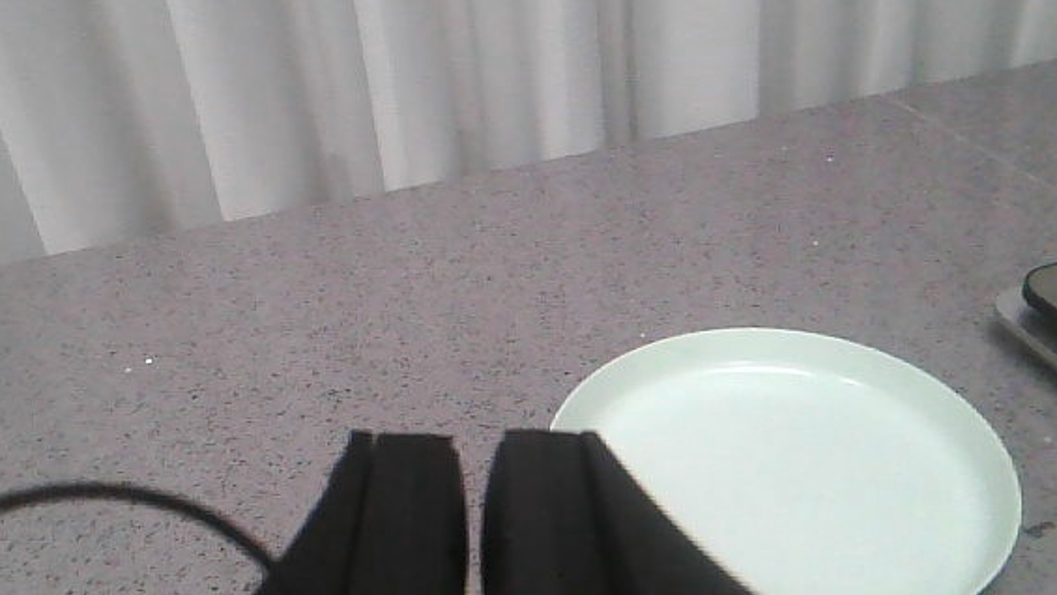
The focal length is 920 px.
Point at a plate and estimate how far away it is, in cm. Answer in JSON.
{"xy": [818, 464], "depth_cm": 39.7}
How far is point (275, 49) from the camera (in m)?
0.676
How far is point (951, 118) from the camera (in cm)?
68.4
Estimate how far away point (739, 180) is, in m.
0.646
